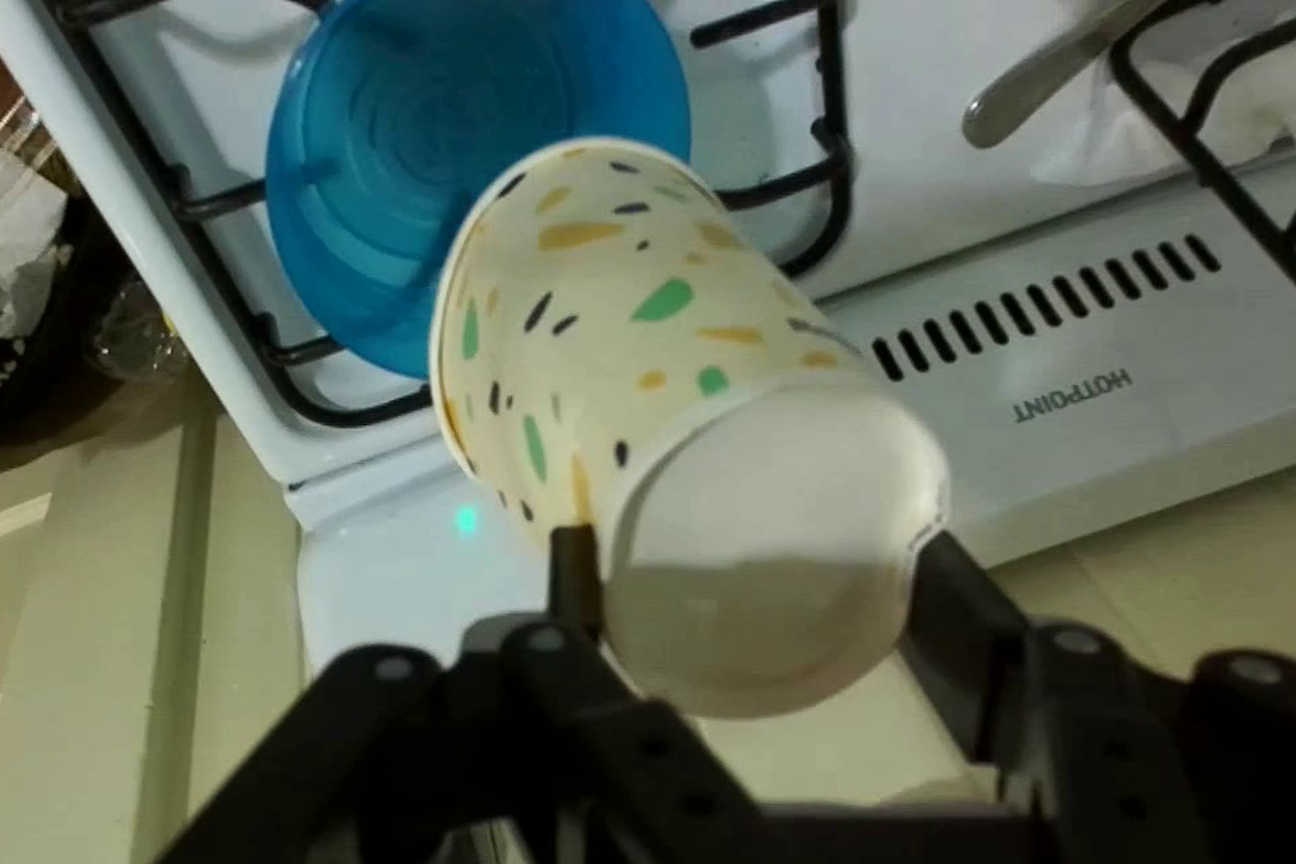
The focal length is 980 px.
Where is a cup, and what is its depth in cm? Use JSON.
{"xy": [662, 405], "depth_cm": 14.6}
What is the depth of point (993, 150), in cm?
37.4
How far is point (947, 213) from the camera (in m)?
0.389
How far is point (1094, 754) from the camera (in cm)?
9.4
